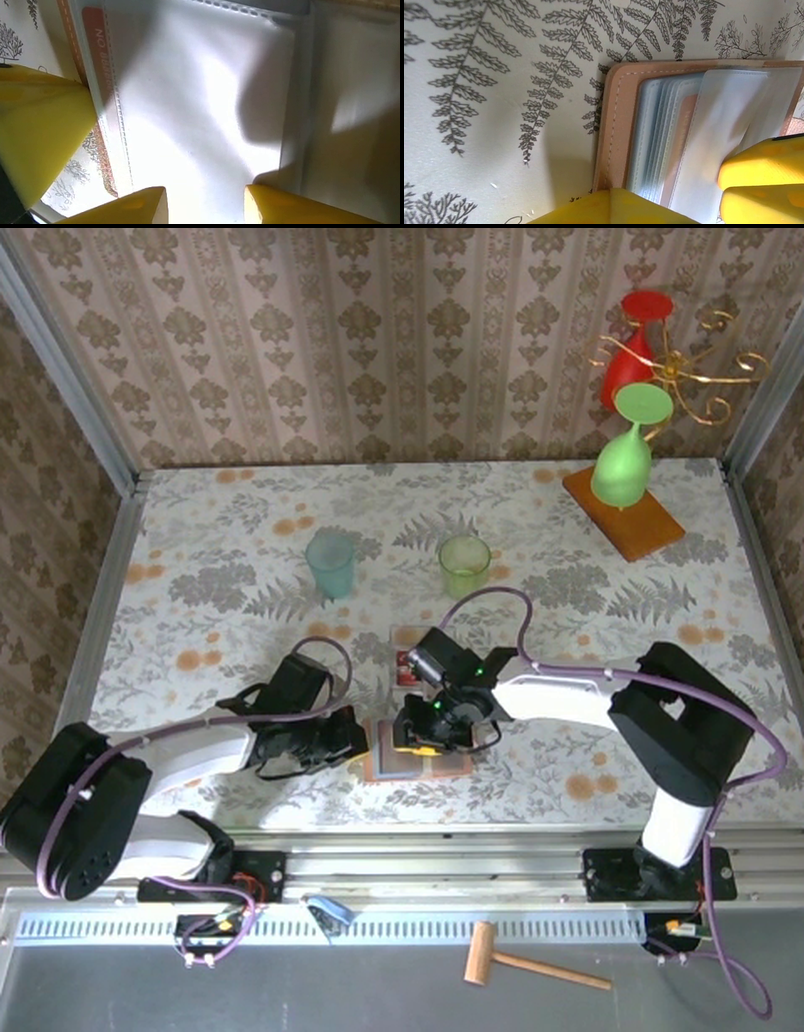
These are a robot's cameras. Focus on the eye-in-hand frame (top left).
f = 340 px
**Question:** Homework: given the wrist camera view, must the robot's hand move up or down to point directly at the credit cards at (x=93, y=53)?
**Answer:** up

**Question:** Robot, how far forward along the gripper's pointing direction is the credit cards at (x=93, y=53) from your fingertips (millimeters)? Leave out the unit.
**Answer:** 30

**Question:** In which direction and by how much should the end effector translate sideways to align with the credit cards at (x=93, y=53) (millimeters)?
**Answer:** left 36

